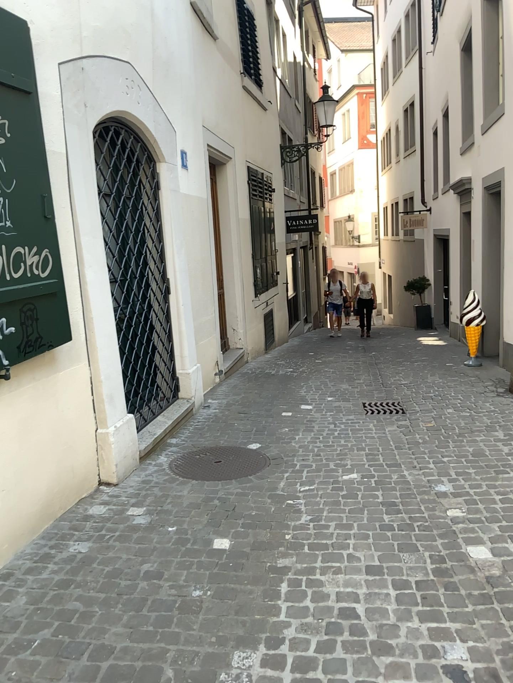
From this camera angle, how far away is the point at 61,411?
3246mm

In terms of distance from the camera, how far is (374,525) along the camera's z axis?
296cm

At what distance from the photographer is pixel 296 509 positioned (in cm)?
323

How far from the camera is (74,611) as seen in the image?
235 cm

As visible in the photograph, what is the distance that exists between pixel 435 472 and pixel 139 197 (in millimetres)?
3078

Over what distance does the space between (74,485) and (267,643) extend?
1.69 meters

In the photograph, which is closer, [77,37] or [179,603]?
[179,603]

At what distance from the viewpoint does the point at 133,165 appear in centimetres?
451

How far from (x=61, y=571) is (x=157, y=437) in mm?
1935

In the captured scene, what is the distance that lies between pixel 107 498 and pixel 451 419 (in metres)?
2.78

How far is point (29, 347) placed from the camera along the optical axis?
2.82m

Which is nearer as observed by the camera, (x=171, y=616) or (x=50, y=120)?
(x=171, y=616)

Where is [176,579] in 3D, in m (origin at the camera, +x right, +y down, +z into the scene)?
(-0.36, 1.07, 2.56)

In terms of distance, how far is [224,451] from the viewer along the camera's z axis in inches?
168

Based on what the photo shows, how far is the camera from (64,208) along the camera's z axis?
326cm

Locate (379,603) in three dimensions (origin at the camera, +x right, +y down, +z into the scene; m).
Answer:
(0.49, 1.07, 2.31)

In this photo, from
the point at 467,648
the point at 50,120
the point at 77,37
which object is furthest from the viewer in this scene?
the point at 77,37

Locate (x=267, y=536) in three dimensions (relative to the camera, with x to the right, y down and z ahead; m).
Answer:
(0.05, 1.01, 2.93)

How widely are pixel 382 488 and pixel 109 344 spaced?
1935 millimetres

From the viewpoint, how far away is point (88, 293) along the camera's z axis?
139 inches

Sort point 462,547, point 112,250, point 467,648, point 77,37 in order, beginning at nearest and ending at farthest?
point 467,648
point 462,547
point 77,37
point 112,250

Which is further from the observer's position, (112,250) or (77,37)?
(112,250)

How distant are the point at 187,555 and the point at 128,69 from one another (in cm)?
331
